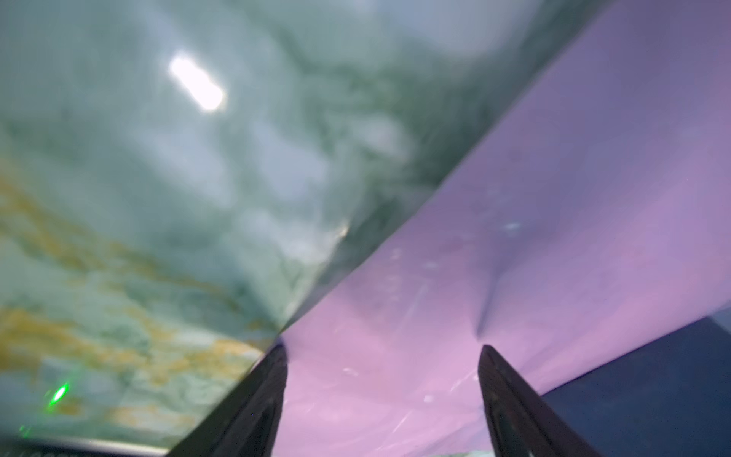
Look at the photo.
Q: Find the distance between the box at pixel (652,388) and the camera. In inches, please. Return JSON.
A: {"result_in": 5.7}
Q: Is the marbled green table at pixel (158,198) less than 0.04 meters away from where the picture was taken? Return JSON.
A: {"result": false}
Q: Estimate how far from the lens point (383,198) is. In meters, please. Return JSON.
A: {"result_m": 0.065}
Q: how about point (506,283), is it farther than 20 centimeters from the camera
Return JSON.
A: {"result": false}
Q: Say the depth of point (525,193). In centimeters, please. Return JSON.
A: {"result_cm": 7.3}
